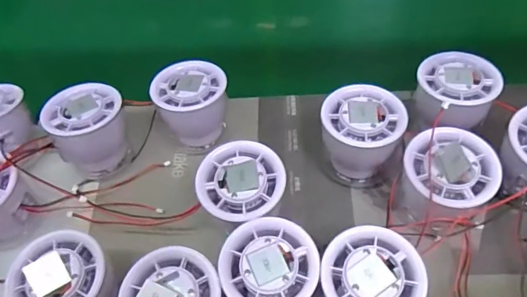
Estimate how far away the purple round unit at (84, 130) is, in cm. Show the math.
Endpoints: (86, 83), (87, 178)
True span ≈ 7.5 cm
Span in the image = √((87 − 86)² + (178 − 83)²) = 95 px
Focal length ≈ 450 px
Distance = focal length × true span / span in the image = 450 × 7.5 / 95 = 35.5 cm
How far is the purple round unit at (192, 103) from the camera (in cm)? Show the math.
Endpoints: (187, 60), (188, 146)
True span ≈ 6.9 cm
Span in the image = √((188 − 187)² + (146 − 60)²) = 86 px
Distance = focal length × true span / span in the image = 450 × 6.9 / 86 = 36.1 cm
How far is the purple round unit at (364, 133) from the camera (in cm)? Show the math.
Endpoints: (364, 84), (364, 182)
True span ≈ 7.3 cm
Span in the image = 182 − 84 = 98 px
Distance = focal length × true span / span in the image = 450 × 7.3 / 98 = 33.5 cm
